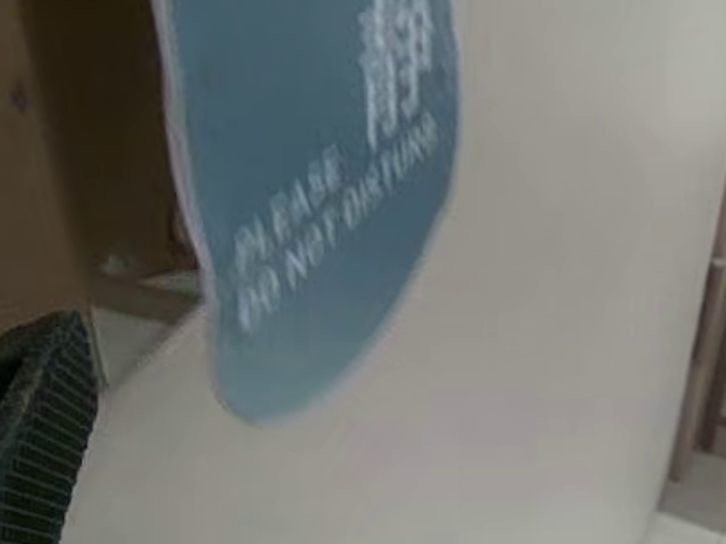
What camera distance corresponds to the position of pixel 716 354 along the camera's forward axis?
128.0cm

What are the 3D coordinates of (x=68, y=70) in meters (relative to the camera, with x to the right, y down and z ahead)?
(-0.046, -0.031, 0.187)

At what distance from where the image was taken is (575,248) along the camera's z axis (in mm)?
640

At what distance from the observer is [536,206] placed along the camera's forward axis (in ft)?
1.821

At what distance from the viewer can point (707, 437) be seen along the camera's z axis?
1.384m

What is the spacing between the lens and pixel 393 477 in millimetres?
455

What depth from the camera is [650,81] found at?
2.356ft

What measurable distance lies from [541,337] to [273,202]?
0.449m

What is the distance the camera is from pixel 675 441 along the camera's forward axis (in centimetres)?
130.9

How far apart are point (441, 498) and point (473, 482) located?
4.9 cm

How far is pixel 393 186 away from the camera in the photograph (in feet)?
0.751

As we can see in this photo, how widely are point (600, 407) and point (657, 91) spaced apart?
23.6cm

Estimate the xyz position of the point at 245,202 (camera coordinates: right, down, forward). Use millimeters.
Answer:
(-18, -10, 181)

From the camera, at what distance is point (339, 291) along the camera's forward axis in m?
0.219

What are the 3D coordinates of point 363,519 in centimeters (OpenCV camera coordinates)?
(0.1, 9.5, 43.7)
